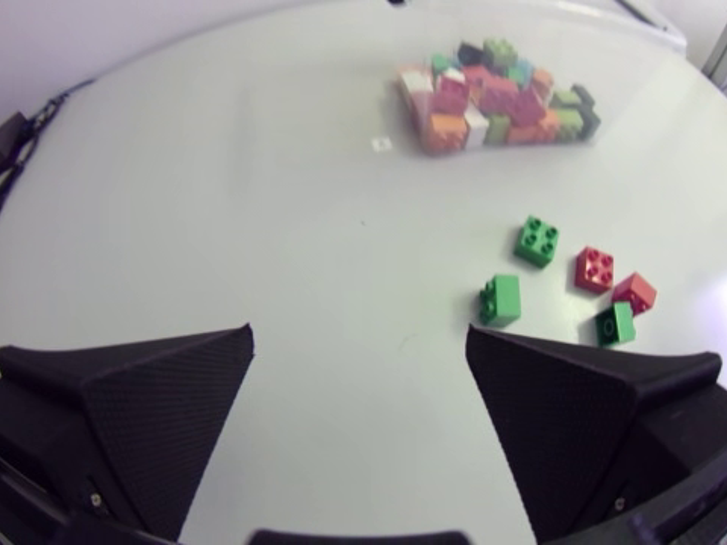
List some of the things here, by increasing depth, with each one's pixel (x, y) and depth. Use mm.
green toy block: [500, 55], 208 mm
green toy block: [615, 324], 213 mm
red toy block: [641, 297], 215 mm
green toy block: [500, 302], 223 mm
red toy block: [594, 268], 240 mm
red toy block: [452, 94], 248 mm
red toy block: [499, 94], 249 mm
clear bag of blocks: [470, 96], 250 mm
green toy block: [536, 241], 253 mm
green toy block: [559, 99], 255 mm
red toy block: [527, 108], 267 mm
green toy block: [570, 120], 283 mm
green toy block: [499, 129], 292 mm

